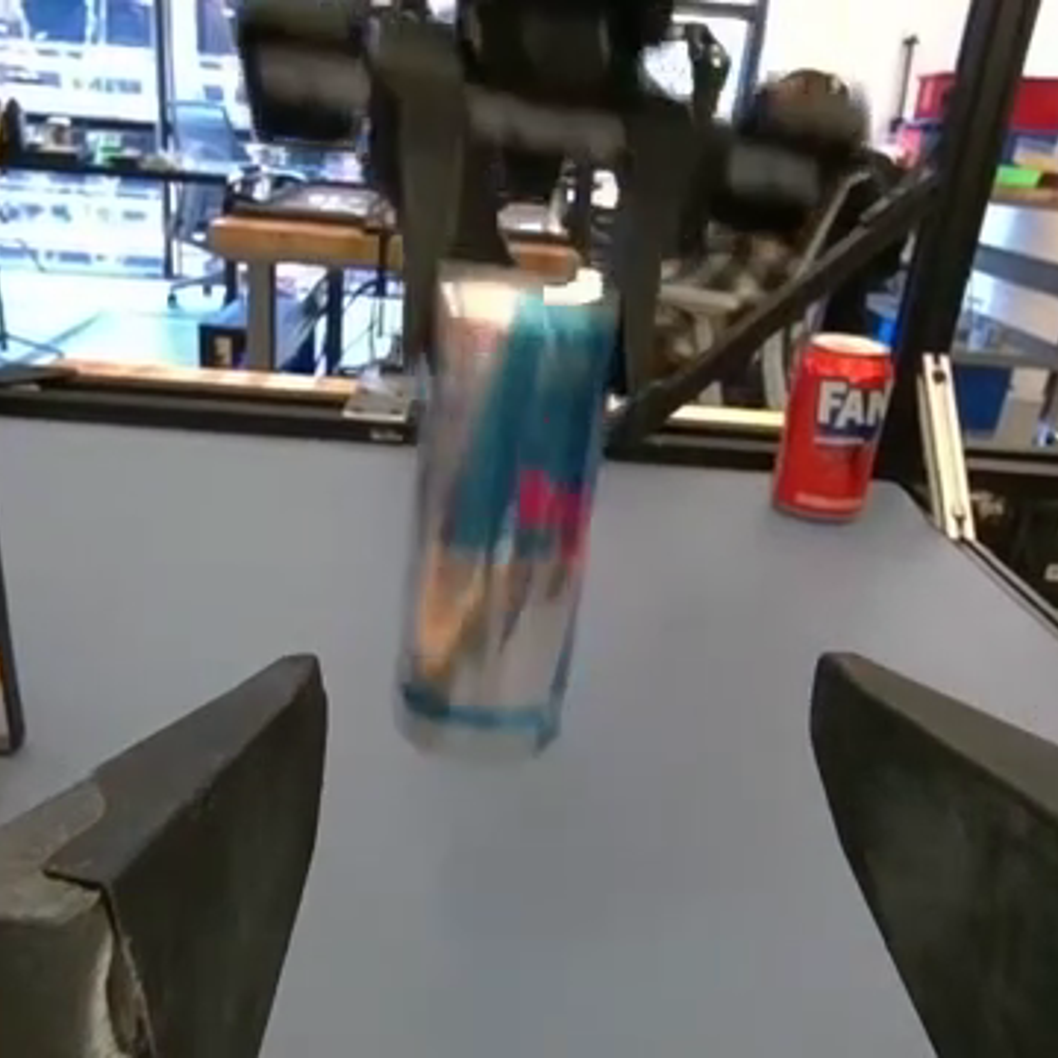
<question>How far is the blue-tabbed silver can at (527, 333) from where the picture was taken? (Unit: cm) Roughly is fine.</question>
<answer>Approximately 25 cm.</answer>
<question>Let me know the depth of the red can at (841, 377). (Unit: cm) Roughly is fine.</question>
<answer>About 65 cm from the camera.</answer>
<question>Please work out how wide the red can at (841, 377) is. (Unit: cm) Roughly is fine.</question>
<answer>Approximately 6 cm.</answer>
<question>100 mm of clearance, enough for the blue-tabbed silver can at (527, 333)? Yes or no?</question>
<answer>yes</answer>
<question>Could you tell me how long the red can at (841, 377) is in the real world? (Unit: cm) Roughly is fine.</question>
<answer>It's 13 cm long.</answer>
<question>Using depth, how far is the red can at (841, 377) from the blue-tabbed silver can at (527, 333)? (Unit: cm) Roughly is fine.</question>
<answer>approx 47 cm</answer>
